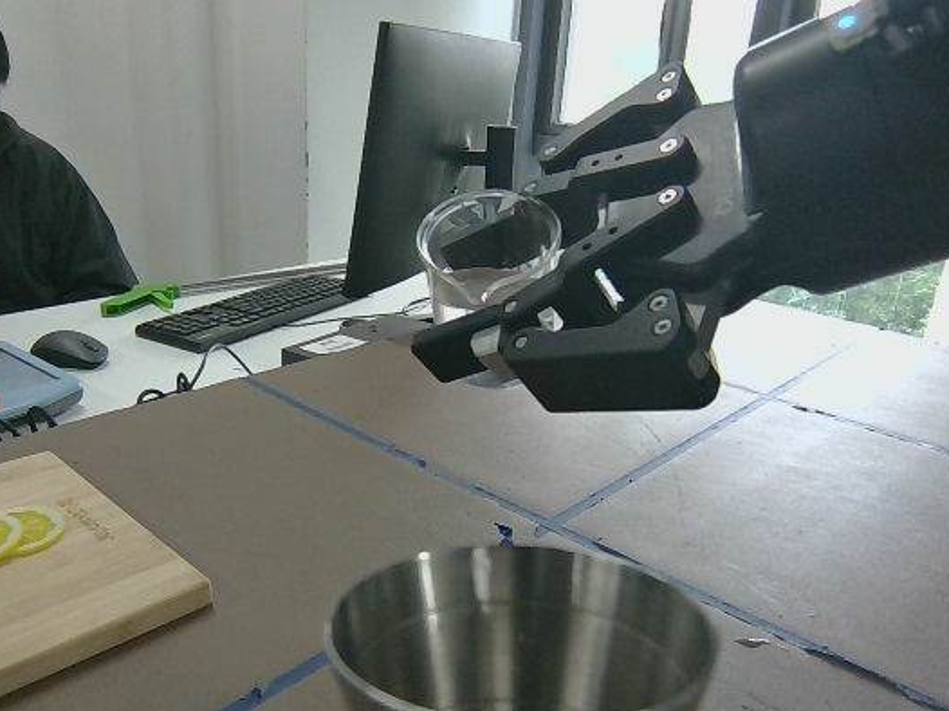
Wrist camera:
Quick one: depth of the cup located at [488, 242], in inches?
11.1in.
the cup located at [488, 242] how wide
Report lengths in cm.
roughly 4.7cm
